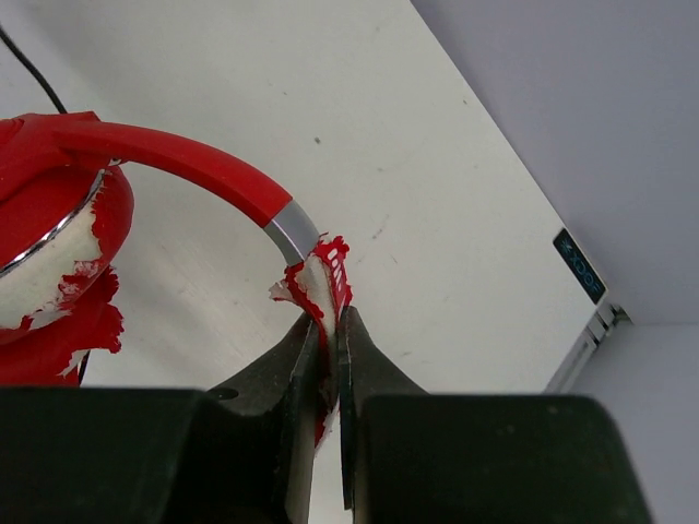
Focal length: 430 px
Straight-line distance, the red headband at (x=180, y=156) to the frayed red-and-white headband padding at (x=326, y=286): 5.4 cm.
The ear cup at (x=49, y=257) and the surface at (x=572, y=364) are 59.2 cm apart.
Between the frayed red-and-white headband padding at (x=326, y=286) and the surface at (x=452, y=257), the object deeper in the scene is the surface at (x=452, y=257).
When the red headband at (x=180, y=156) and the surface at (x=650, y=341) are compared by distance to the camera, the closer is the red headband at (x=180, y=156).
